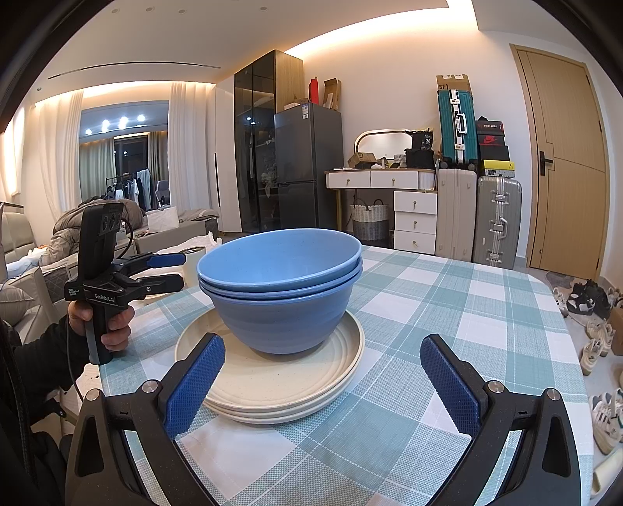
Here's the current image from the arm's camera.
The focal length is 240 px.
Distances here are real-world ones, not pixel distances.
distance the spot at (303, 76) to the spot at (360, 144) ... 1.42m.
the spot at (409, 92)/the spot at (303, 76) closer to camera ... The spot at (409, 92).
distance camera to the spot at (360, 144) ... 2.36m.
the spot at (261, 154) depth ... 2.78m.
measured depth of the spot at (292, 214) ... 2.65m.
